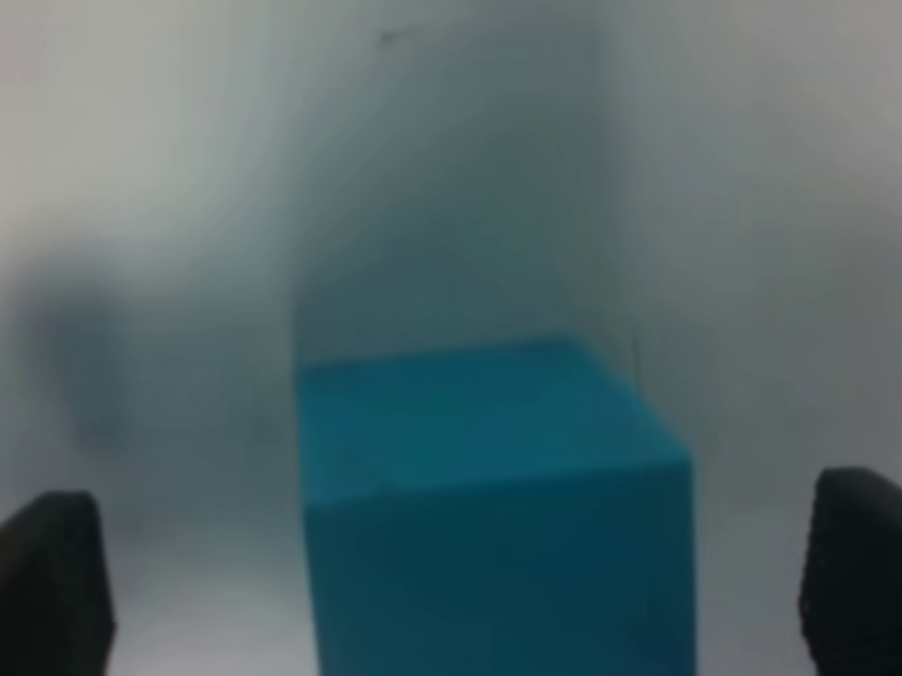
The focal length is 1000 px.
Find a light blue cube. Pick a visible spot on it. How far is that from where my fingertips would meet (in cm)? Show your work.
Where the fingertips would meet: pixel (444, 539), depth ≈ 12.0 cm
Light blue cube: pixel (499, 526), depth ≈ 9.6 cm
Forward = object depth − fingertip depth = 9.6 − 12.0 = -2.4 cm
Right of the fingertips ≈ 0.4 cm
Down from the fingertips ≈ -0.7 cm
Straight-line distance = √(forward² + right² + down²) = √((-2.4)² + 0.4² + (-0.7)²) = 2.5 cm
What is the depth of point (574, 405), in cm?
11.2
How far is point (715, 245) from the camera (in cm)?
13.1
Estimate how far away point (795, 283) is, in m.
0.134
